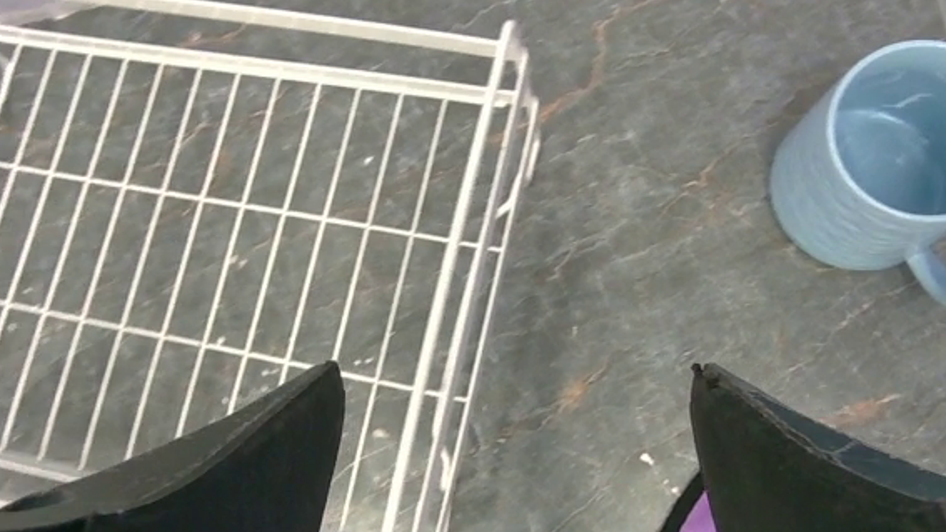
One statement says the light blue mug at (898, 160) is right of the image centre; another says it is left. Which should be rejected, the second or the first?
the second
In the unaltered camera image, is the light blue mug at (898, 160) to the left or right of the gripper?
right
